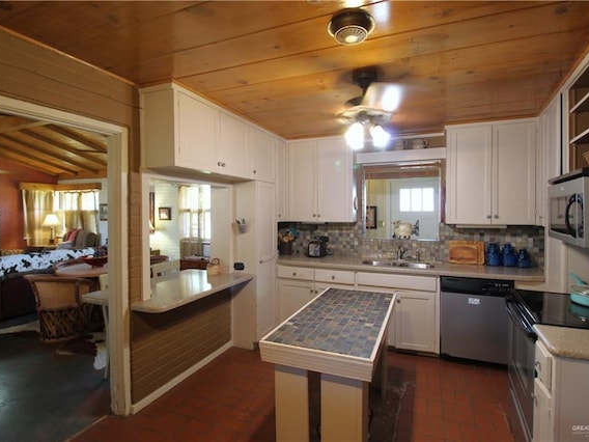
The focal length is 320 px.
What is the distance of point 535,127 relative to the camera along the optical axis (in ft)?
9.39

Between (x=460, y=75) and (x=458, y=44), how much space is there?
1.44 ft

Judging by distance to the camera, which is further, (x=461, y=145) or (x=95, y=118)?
(x=461, y=145)

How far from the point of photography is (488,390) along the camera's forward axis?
2.52 metres

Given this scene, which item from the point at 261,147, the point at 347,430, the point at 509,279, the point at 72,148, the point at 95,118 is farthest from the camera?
the point at 72,148

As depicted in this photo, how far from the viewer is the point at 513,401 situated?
2.01m

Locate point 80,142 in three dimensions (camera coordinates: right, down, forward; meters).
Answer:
(-3.42, -1.25, 5.11)

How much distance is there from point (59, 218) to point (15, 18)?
795cm

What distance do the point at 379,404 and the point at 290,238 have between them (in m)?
2.12

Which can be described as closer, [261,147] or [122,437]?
[122,437]

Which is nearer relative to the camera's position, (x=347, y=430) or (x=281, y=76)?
(x=347, y=430)

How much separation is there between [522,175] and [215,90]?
2845 millimetres

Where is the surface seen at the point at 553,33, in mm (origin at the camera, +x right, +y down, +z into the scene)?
(1297, -938, 1559)

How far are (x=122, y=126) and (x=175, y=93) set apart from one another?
1.39 feet

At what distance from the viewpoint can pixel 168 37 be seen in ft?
5.37

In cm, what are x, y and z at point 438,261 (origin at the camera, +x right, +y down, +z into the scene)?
(159, 45, 347)

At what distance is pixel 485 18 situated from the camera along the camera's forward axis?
4.73 ft

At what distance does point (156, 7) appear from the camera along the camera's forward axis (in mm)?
1391

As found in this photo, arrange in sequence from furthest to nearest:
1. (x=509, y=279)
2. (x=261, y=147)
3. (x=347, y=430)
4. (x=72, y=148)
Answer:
(x=72, y=148), (x=261, y=147), (x=509, y=279), (x=347, y=430)

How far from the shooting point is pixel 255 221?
328cm

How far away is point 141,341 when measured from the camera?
2.36 metres

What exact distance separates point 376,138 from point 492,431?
2.09 meters

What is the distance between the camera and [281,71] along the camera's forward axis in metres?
2.01
